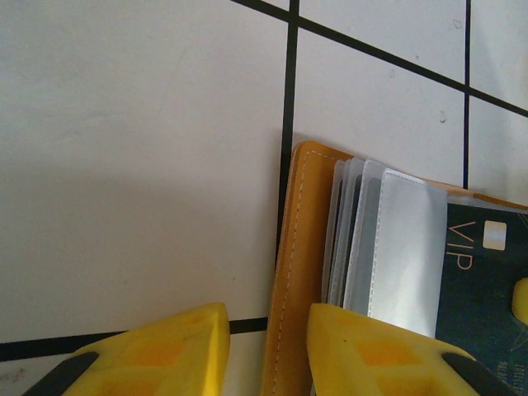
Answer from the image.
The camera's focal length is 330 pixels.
How much should the hand move in the plane at right angles to the fingers to point right at the dark VIP card? Give it in inches.
Roughly 3.4 inches right and 0.1 inches up.

Would the gripper still be short of the dark VIP card after advancing 3.2 inches in the direction it points? Reply YES or NO.
NO

